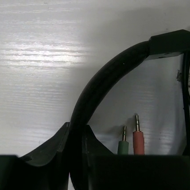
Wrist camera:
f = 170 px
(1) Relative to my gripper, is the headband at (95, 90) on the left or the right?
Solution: Right.
